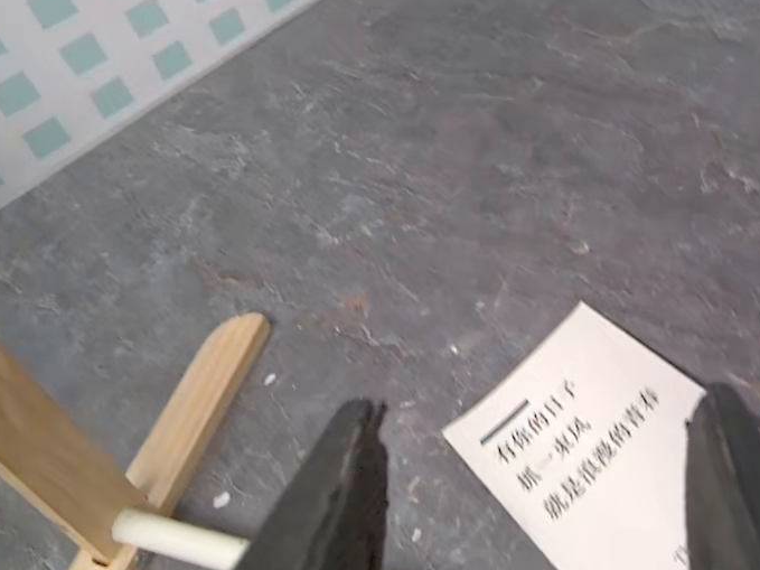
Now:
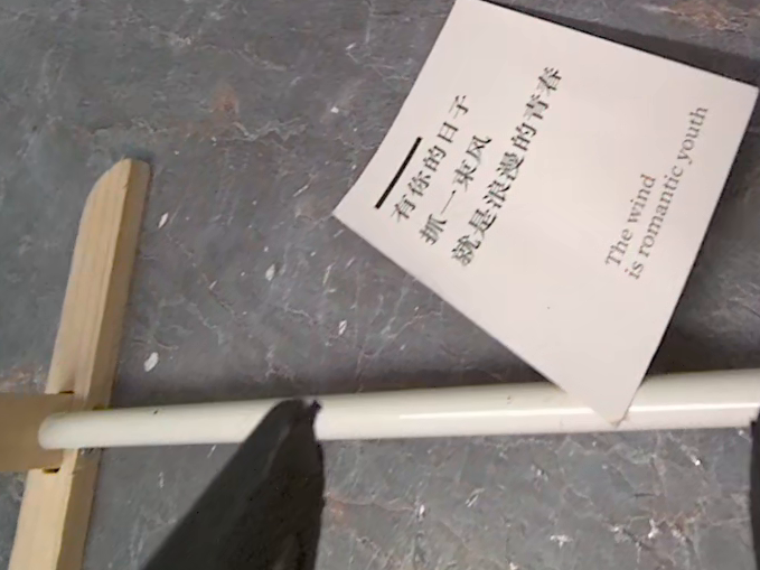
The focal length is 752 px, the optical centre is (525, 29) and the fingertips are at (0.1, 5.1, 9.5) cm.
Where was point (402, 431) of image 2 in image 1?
out of view
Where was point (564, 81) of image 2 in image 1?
[660, 404]
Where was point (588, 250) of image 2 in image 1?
[659, 545]
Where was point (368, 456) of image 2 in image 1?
out of view
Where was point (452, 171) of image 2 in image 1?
[552, 439]
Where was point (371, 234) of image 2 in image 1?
[473, 462]
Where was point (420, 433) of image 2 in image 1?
out of view
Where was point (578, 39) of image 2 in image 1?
[677, 377]
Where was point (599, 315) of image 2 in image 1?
out of view
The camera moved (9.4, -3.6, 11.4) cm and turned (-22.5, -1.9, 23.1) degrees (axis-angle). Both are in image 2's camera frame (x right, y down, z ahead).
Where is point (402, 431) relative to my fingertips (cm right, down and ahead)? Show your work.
In image 1: out of view, so can't triangulate
Depth by eye ≈ 24.6 cm
Right of the camera ≈ -4.0 cm
Down from the camera ≈ 12.3 cm
From the fingertips = (right, down, depth) - fingertips = (-4.0, 12.3, 24.6) - (0.1, 5.1, 9.5) = (-4.1, 7.2, 15.1) cm
Between the fingers? no
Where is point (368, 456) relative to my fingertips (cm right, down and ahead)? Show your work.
In image 1: out of view, so can't triangulate
Depth by eye ≈ 27.1 cm
Right of the camera ≈ -5.7 cm
Down from the camera ≈ 14.4 cm
From the fingertips = (right, down, depth) - fingertips = (-5.7, 14.4, 27.1) - (0.1, 5.1, 9.5) = (-5.8, 9.3, 17.6) cm
Between the fingers? no
